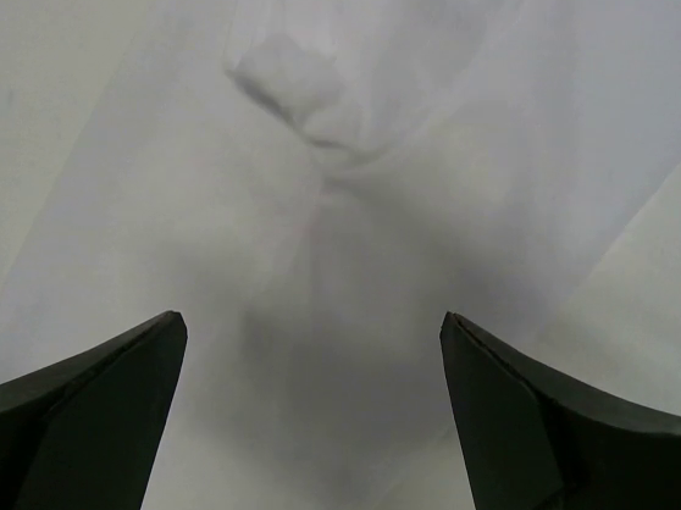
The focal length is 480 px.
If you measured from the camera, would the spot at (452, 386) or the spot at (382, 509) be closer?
The spot at (452, 386) is closer.
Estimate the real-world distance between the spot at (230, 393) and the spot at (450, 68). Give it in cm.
I'd say 17.1cm.
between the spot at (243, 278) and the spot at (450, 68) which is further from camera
The spot at (243, 278) is further away.
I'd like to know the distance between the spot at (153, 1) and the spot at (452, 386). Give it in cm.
Around 19.8cm, point to point.
